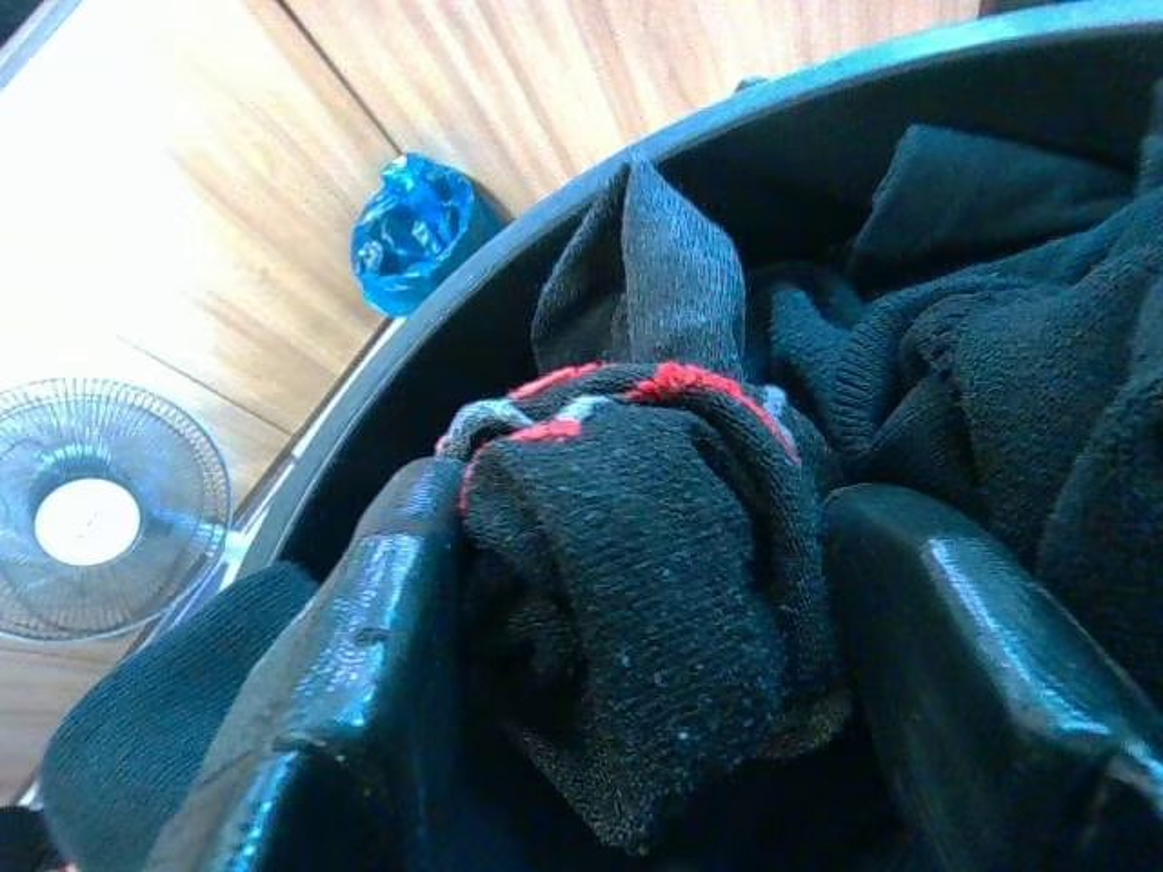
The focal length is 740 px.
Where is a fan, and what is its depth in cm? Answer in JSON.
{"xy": [100, 511], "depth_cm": 84.2}
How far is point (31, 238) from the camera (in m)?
0.90
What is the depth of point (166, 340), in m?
1.03
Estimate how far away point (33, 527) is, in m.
0.83
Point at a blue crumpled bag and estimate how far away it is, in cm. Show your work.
Position in the image: (413, 213)
Edge pixels: (355, 278), (466, 176)
Span in the image = √((466 - 355)² + (278 - 176)²) = 151 px
True span ≈ 22.1 cm
Distance from the camera = focal length × true span / span in the image = 740 × 22.1 / 151 = 108.3 cm
